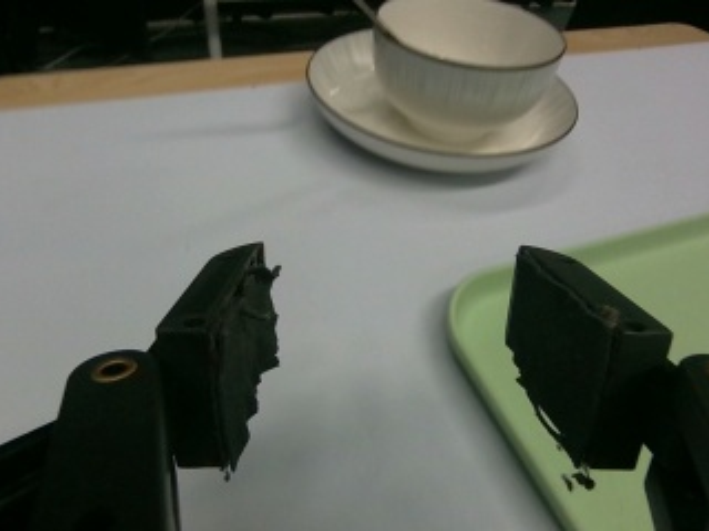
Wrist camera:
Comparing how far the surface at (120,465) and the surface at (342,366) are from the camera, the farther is the surface at (342,366).
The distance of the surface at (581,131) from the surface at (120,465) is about 387 millimeters.
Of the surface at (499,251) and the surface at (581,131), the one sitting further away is the surface at (581,131).
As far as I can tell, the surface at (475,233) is 269 millimeters from the camera.
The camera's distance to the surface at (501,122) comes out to 284 millimeters.
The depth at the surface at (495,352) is 211 millimeters.
